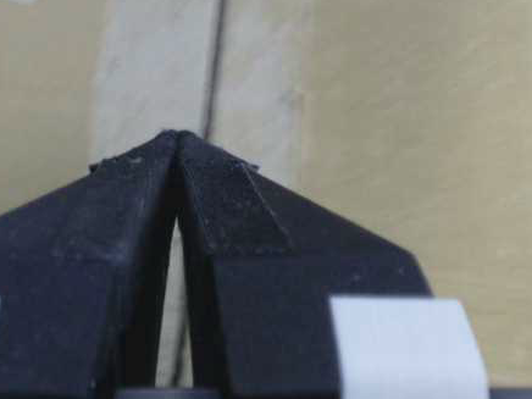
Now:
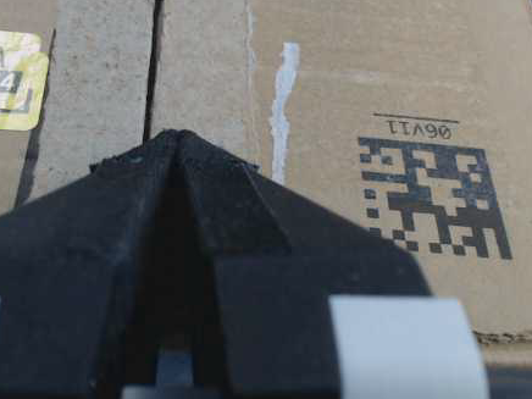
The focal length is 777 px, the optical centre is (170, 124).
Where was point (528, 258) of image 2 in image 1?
out of view
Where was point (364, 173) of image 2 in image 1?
out of view
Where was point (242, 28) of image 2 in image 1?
hidden
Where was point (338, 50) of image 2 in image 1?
hidden
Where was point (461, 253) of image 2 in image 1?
out of view
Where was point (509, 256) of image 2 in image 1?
out of view
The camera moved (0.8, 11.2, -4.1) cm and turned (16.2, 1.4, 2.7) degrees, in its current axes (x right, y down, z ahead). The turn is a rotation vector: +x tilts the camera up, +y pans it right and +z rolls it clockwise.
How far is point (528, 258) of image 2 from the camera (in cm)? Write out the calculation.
Same point in image 1: out of view, so can't triangulate
Estimated depth ≈ 17.6 cm
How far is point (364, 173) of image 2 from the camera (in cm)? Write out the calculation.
Same point in image 1: out of view, so can't triangulate
Estimated depth ≈ 18.3 cm
